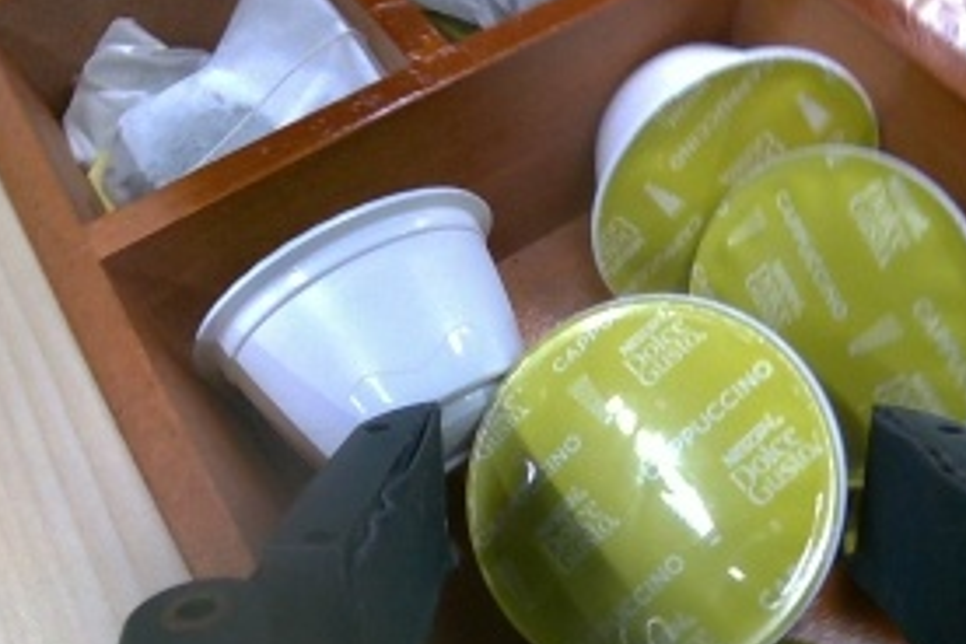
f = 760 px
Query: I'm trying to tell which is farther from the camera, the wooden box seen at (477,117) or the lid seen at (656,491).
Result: the wooden box
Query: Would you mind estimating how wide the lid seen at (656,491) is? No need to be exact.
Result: 2 inches
